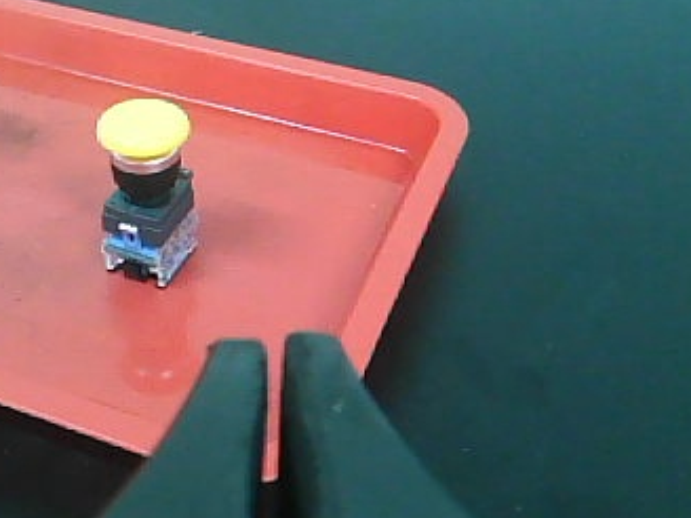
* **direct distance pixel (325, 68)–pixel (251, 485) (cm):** 47.5
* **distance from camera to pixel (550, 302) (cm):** 46.9
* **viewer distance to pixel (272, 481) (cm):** 31.7
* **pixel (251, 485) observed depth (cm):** 8.9
